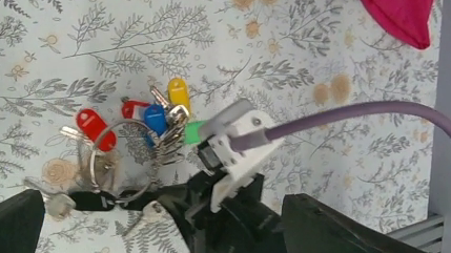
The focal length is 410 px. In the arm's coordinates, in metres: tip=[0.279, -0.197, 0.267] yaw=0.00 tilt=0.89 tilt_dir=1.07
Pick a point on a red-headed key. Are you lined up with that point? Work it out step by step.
Red-headed key: pixel (91, 125)
Going straight down, the gripper lands at: (20, 138)
Gap right in the image ≈ 0.065 m
Gap up in the image ≈ 0.010 m
Image right, in the arm's axes = (cos(yaw), sin(yaw)) = (cos(0.00), sin(0.00)) = (1.000, 0.000)
Image up, in the arm's axes = (-sin(yaw), cos(yaw)) = (0.000, 1.000)
Move = gap right × image right + gap up × image up = 0.065 × (1.000, 0.000) + 0.010 × (0.000, 1.000) = (0.065, 0.010) m
Goal = tip + move = (0.279, -0.197) + (0.065, 0.010) = (0.344, -0.187) m
Length of the move = √(0.065² + 0.010²) = 0.066 m
Lined up (within 0.02 m)? 0.066 ≥ 0.02, so no
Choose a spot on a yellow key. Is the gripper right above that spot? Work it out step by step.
Yellow key: pixel (179, 93)
Going straight down, the gripper lands at: (20, 138)
Gap right in the image ≈ 0.160 m
Gap up in the image ≈ 0.040 m
Image right, in the arm's axes = (cos(yaw), sin(yaw)) = (cos(0.00), sin(0.00)) = (1.000, 0.000)
Image up, in the arm's axes = (-sin(yaw), cos(yaw)) = (0.000, 1.000)
Move = gap right × image right + gap up × image up = 0.160 × (1.000, 0.000) + 0.040 × (0.000, 1.000) = (0.160, 0.040) m
Goal = tip + move = (0.279, -0.197) + (0.160, 0.040) = (0.439, -0.157) m
Length of the move = √(0.160² + 0.040²) = 0.165 m
Lined up (within 0.02 m)? 0.165 ≥ 0.02, so no
